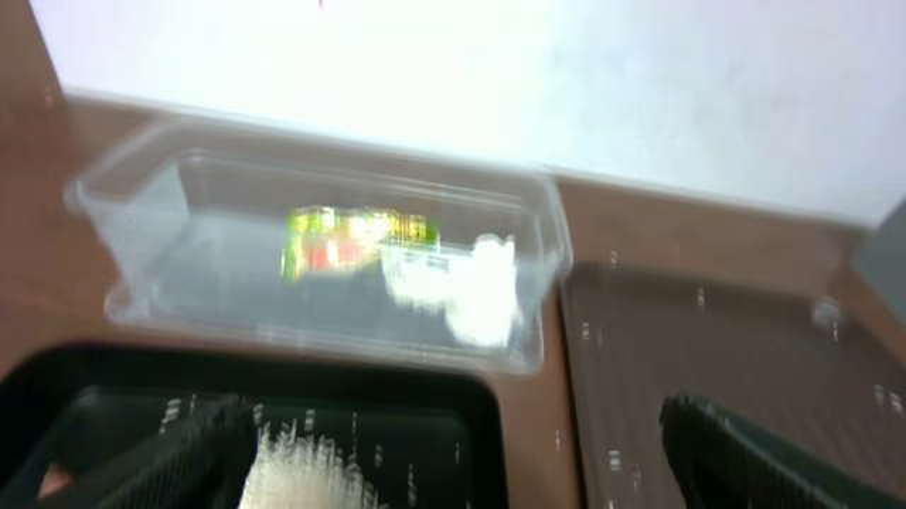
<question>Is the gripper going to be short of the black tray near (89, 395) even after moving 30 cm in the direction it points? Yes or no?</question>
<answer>no</answer>
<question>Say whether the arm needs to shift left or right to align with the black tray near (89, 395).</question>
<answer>That's left.</answer>
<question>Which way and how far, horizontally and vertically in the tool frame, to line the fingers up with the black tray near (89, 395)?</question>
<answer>Move 23.0 cm left and 13.2 cm down.</answer>
